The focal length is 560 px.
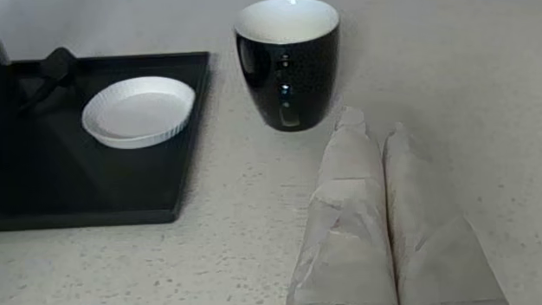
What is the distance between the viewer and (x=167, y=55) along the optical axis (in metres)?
0.605

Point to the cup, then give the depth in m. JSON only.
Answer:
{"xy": [286, 62], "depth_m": 0.450}

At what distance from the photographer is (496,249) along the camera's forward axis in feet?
1.248

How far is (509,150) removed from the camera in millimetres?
460

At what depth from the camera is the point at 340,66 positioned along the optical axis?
57.8 centimetres

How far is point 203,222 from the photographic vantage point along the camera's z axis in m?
0.423

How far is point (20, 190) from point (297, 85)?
0.784 feet

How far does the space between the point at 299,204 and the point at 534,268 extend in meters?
0.178

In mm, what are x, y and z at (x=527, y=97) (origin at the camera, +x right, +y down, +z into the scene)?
(250, -54, 516)

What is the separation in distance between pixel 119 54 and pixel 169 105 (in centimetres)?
13.2

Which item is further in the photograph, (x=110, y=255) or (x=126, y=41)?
(x=126, y=41)

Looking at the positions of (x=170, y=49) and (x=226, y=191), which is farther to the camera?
(x=170, y=49)

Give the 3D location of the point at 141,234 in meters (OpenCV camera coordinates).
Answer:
(-0.095, 0.061, 0.422)

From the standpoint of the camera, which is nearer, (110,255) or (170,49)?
(110,255)

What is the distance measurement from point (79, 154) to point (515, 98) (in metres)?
0.404

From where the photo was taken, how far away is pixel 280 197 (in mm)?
433

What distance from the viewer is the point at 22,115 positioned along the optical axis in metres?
0.546

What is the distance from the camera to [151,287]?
1.265 feet
